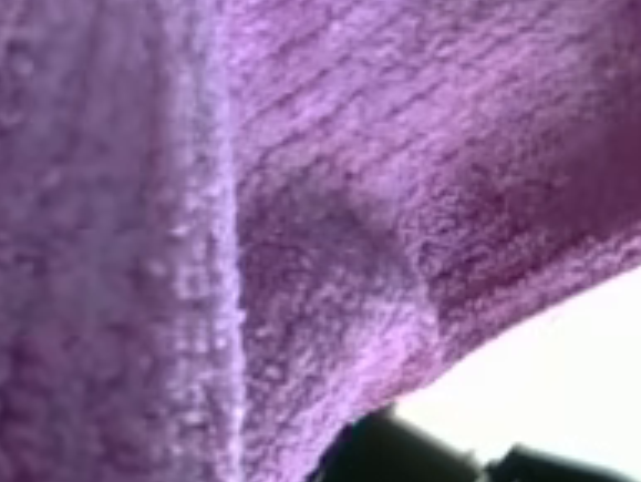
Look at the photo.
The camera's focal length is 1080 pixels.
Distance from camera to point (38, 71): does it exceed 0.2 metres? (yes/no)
no
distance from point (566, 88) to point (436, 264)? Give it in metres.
approx. 0.044 metres
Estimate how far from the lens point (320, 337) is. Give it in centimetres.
approx. 16.9 centimetres
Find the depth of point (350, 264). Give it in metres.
approx. 0.175 metres
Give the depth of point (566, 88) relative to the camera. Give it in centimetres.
approx. 21.0 centimetres
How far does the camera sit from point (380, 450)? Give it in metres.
approx. 0.426 metres
